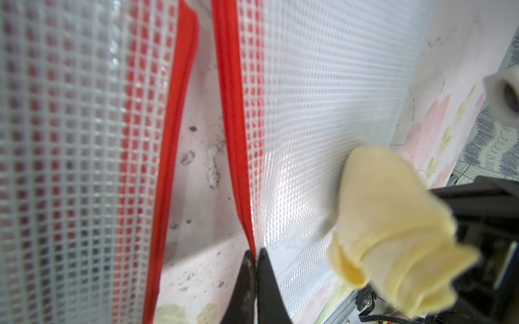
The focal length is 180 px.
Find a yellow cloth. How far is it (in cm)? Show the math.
Location: (395, 247)
Opposite edges: (371, 285), (424, 186)
Apparent span = √((424 - 371)² + (285 - 186)²) = 112 px
Physical span ≈ 6.1 cm
Depth = focal length × physical span / apparent span = 180 × 6.1 / 112 = 9.8 cm
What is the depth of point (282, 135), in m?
0.09
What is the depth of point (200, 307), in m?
0.11
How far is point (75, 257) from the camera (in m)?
0.06
